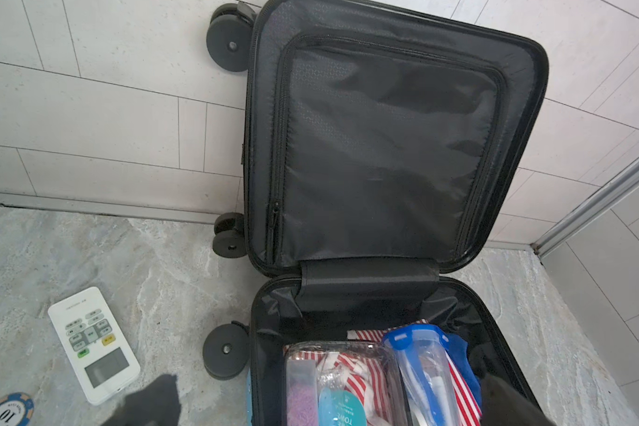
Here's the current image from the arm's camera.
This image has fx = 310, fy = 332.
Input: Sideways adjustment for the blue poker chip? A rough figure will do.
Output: Looks like 13 inches to the left.
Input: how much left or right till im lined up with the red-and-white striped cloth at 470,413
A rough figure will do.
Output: Roughly 7 inches to the right for the red-and-white striped cloth at 470,413.
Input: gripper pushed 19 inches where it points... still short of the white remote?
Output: No.
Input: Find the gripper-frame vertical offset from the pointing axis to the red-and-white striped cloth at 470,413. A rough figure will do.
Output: The up/down move of the end effector in its own frame that lines it up with the red-and-white striped cloth at 470,413 is 12 inches down.
